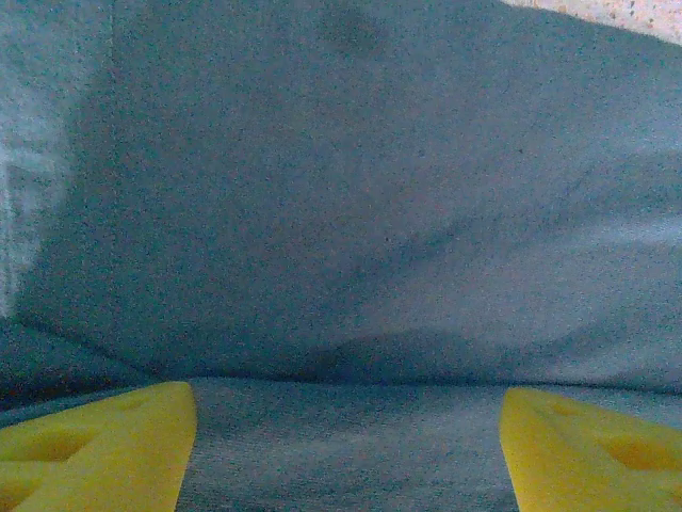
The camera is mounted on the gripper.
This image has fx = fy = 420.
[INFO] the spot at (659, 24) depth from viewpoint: 0.15 m
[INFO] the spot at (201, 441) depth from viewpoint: 0.10 m
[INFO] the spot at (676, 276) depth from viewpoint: 0.17 m
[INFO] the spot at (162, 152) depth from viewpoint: 0.11 m
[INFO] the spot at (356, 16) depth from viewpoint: 0.12 m
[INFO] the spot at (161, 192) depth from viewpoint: 0.11 m
